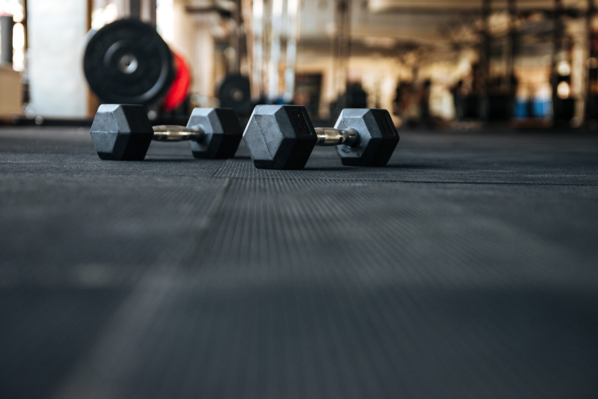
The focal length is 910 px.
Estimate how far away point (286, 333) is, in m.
0.920
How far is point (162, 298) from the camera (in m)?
0.955
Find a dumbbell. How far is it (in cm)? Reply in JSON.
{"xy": [301, 136], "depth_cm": 162.9}
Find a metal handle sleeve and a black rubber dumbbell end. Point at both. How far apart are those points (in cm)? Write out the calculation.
Metal handle sleeve: pixel (176, 133), depth ≈ 183.5 cm
Black rubber dumbbell end: pixel (280, 136), depth ≈ 163.5 cm
Offset across the image ≈ 21.3 cm
Depth offset = 183.5 - 163.5 = 20.0 cm
Total distance = √(offset across the image² + depth offset²) = √(21.3² + 20.0²) = 29.2 cm
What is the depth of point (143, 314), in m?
0.932
